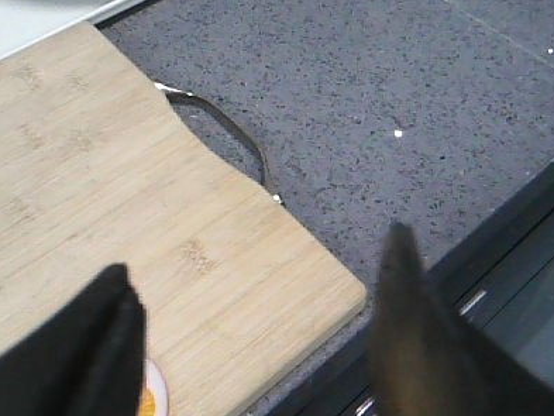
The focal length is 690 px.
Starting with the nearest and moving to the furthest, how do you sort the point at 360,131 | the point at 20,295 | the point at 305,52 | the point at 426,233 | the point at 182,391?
the point at 182,391, the point at 20,295, the point at 426,233, the point at 360,131, the point at 305,52

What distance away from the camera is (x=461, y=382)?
0.087m

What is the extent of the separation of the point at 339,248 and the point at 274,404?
0.266 feet

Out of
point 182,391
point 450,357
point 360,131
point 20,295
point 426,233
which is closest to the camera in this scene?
point 450,357

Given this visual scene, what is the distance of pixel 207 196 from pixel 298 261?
5.6cm

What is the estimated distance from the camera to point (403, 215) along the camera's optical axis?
345 millimetres

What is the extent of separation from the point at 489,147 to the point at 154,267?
18.8 centimetres

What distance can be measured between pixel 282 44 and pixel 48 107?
143mm

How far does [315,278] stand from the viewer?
1.014 feet

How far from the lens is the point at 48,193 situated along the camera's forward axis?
0.335m

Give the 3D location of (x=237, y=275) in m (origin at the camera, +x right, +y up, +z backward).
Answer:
(-0.018, -0.030, -0.310)

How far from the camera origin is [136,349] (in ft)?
0.366

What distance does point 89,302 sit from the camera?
0.102 m

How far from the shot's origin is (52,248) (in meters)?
0.318

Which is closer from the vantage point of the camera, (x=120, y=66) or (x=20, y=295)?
(x=20, y=295)

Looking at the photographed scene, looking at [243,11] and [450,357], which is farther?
[243,11]

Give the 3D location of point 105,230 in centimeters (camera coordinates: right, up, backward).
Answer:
(-8.0, -1.0, -32.4)

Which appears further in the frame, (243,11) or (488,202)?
(243,11)

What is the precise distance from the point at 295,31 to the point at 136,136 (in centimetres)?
13.0

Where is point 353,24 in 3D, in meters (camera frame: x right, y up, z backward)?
(0.048, 0.115, -0.427)

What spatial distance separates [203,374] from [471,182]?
16.9 cm

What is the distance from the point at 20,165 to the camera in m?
0.345

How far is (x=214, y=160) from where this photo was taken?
0.347m
